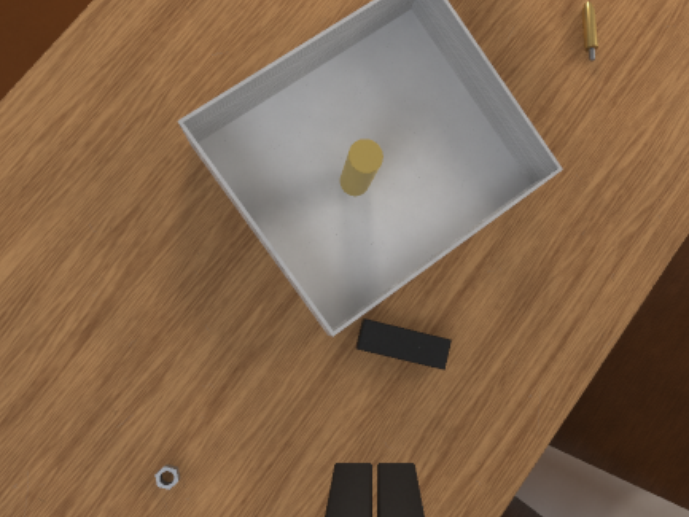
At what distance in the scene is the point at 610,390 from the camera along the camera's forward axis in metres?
0.866

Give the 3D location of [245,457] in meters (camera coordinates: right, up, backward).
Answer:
(-0.079, -0.162, -0.441)

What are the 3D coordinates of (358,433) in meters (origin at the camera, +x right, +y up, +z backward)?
(0.013, -0.147, -0.451)

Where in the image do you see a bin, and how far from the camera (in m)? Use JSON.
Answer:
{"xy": [393, 101], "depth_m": 0.486}

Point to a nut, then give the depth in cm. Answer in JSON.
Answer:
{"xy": [167, 484], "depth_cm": 42.7}

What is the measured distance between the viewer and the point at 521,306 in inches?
18.82

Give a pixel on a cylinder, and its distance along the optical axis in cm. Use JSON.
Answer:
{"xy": [360, 166], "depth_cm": 40.2}

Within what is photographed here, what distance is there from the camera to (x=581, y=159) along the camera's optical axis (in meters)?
0.500

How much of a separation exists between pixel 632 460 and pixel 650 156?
43.6 cm

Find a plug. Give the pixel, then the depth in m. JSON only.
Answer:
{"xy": [589, 31], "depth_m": 0.504}

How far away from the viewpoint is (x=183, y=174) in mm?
465

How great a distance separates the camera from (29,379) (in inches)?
17.09

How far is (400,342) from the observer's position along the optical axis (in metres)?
0.448

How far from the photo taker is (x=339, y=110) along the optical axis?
0.481 m

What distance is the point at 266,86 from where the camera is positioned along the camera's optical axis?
1.482ft

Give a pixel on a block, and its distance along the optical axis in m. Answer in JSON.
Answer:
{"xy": [403, 344], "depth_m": 0.448}
